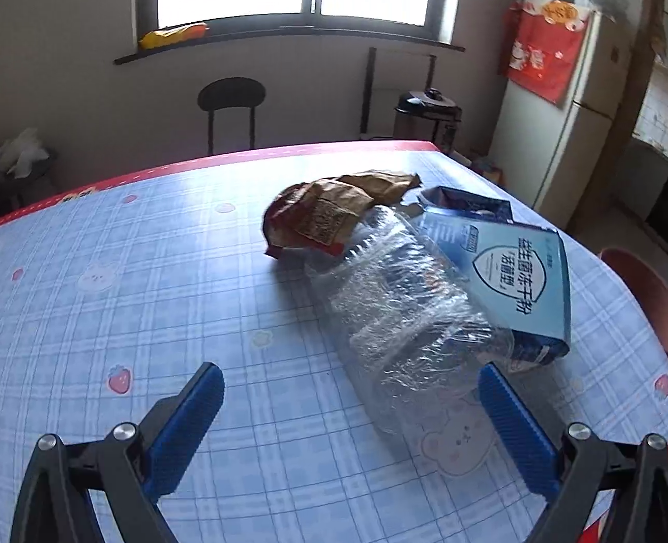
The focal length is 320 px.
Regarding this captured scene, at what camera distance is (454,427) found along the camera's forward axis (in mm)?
209

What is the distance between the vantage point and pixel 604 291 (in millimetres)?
276

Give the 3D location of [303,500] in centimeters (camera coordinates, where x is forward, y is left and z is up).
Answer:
(17.0, 2.2, -15.0)

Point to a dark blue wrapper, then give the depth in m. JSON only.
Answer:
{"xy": [465, 202], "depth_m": 0.330}

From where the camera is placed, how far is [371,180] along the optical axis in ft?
1.072

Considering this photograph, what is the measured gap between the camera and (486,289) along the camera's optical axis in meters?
0.222

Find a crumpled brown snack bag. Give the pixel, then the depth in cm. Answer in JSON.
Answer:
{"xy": [321, 212], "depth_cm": 28.0}

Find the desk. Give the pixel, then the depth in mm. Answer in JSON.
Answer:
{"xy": [93, 308], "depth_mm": 271}

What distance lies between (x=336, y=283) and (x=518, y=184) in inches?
65.83

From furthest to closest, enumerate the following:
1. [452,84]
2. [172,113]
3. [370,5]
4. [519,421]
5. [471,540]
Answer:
[452,84] → [370,5] → [172,113] → [471,540] → [519,421]

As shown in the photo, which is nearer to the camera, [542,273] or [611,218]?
[542,273]

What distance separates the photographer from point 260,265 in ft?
1.067

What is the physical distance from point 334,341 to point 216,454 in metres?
0.134

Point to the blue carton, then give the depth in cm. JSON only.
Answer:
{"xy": [520, 284], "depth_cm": 21.7}

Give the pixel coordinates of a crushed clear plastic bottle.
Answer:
(398, 318)

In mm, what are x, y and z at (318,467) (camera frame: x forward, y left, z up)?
(188, 12, -133)

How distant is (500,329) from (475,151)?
1.907m

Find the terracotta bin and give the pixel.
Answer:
[647,303]

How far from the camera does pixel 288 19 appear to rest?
1039 millimetres

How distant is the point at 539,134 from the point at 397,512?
1709 mm

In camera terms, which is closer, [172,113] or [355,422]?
[355,422]

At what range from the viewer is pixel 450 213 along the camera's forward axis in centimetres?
28.9

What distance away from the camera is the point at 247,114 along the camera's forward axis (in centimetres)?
118.3
